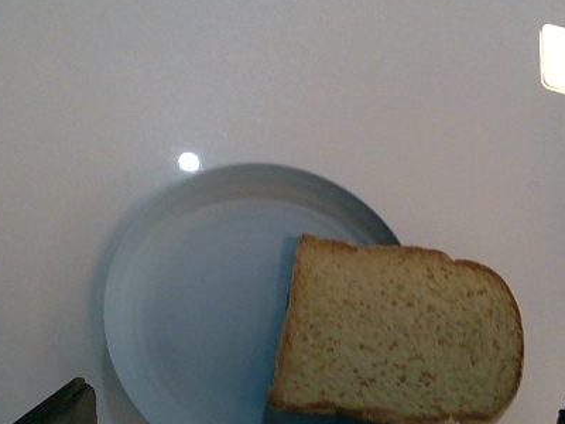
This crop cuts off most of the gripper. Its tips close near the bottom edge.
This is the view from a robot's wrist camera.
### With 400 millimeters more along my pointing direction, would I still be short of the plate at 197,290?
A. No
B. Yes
A. No

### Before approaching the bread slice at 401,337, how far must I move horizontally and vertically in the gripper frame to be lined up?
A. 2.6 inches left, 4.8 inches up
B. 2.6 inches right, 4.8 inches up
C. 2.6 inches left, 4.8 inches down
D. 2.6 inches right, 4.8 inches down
D. 2.6 inches right, 4.8 inches down

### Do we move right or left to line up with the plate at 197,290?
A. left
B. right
A. left

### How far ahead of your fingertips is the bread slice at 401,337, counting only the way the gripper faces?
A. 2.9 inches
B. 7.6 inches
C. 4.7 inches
B. 7.6 inches

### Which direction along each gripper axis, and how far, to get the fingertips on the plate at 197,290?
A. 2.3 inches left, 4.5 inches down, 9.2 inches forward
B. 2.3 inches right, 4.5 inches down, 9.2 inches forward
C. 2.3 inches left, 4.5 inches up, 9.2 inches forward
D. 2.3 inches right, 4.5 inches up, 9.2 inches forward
A. 2.3 inches left, 4.5 inches down, 9.2 inches forward

